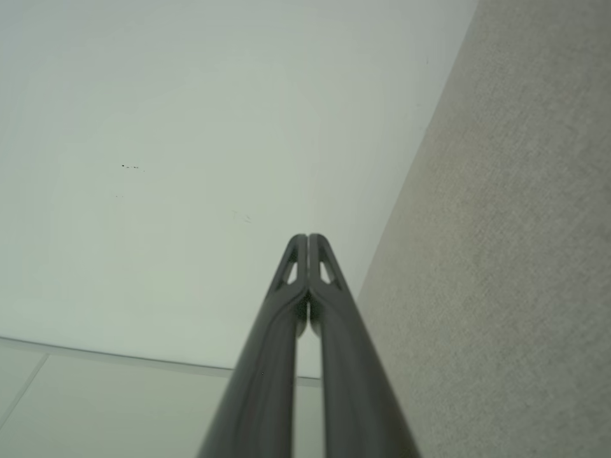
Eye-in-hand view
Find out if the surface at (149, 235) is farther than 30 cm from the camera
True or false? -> true
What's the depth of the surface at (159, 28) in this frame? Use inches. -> 19.8 in
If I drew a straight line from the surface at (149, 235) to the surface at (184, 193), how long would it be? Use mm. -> 133 mm
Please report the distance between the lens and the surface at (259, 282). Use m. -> 0.782 m
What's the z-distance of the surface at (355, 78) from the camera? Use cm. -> 52.8 cm
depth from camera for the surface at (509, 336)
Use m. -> 0.185 m
